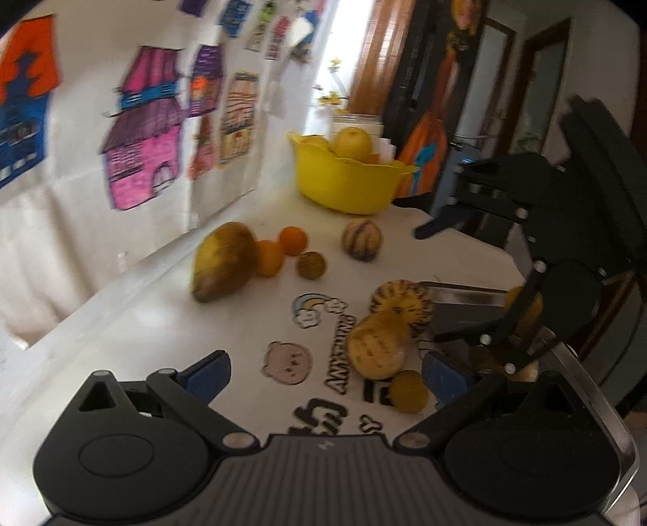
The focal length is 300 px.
(1) Suppose the striped fruit at (x=362, y=236) stays put and the large brownish fruit at (x=227, y=254) is blown away from it. Would the large brownish fruit at (x=227, y=254) drift to the right in the photo?
Solution: no
(2) Two claims: the large brownish fruit at (x=227, y=254) is to the left of the striped fruit at (x=362, y=236), or the large brownish fruit at (x=227, y=254) is to the right of the striped fruit at (x=362, y=236), from the camera's view. Which direction appears in the false claim: right or left?
Solution: right
(3) If the striped fruit at (x=362, y=236) were moved to exactly where the large brownish fruit at (x=227, y=254) is, would it look smaller in the photo?
Solution: no
(4) If a sonar at the camera pinged, whose echo would come back first, the striped fruit at (x=362, y=236) or the large brownish fruit at (x=227, y=254)?
Solution: the large brownish fruit
